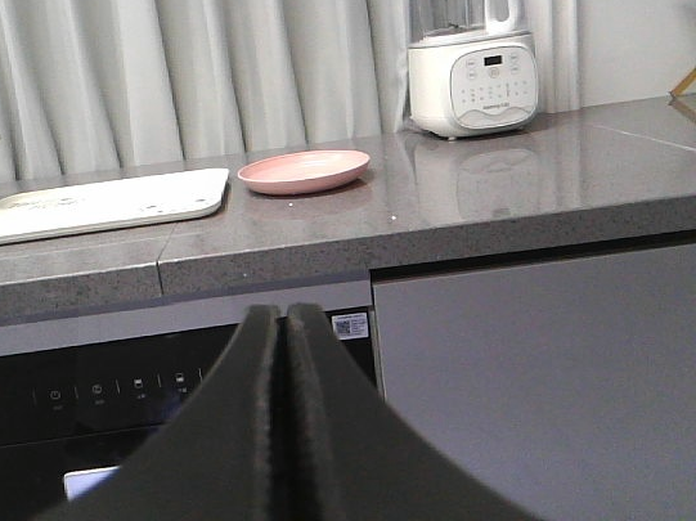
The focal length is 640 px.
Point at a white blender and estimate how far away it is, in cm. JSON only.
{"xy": [474, 80], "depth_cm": 107.5}
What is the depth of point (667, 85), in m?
1.299
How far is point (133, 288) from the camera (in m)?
0.691
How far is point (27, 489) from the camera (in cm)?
76.4
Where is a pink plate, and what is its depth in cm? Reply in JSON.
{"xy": [340, 173], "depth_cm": 87.2}
